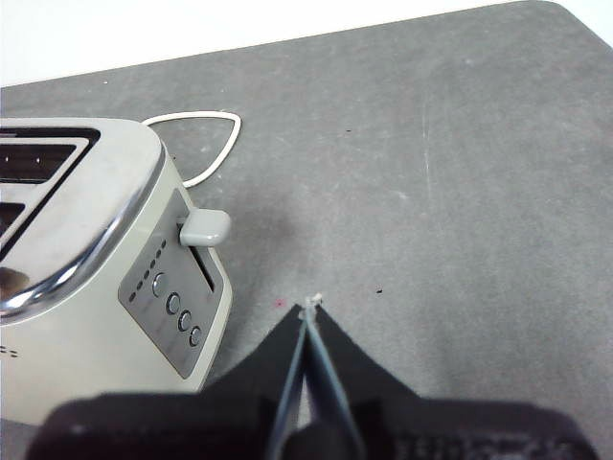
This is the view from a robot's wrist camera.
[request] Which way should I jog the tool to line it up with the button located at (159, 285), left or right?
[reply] left
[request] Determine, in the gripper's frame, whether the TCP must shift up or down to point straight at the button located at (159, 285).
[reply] down
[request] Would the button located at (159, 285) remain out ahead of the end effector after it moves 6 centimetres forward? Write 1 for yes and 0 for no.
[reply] 1
